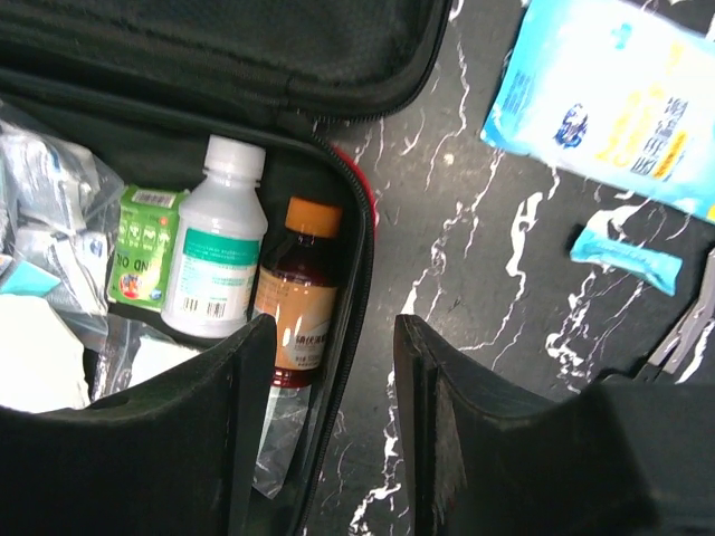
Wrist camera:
gripper advance to level with the green label at (205, 246)	6.6 cm
remaining stroke from the jaw tips to the brown bottle at (296, 290)	5.3 cm
lateral move to align with the blue packet at (656, 267)	19.6 cm to the right
end effector lateral offset to the orange cap at (311, 218)	1.4 cm to the left
the green label at (205, 246) lateral offset from jaws	6.6 cm to the left
lateral move to align with the brown bottle at (296, 290)	2.2 cm to the left
